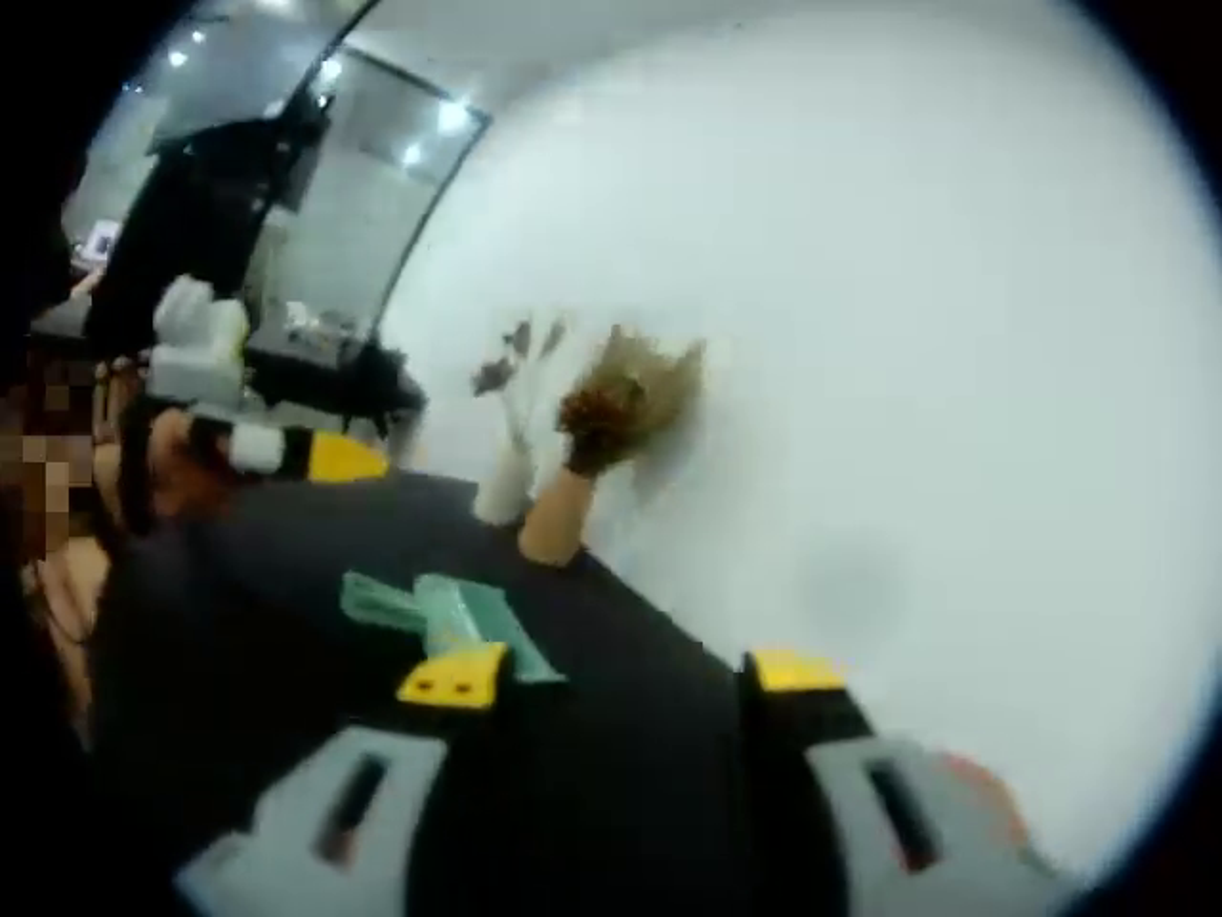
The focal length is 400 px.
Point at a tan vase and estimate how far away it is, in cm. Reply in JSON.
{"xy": [548, 539], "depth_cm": 54.4}
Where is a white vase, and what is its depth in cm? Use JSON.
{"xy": [503, 497], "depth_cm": 60.0}
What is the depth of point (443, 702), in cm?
7.4
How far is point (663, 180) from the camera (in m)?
0.72
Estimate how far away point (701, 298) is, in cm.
61.8
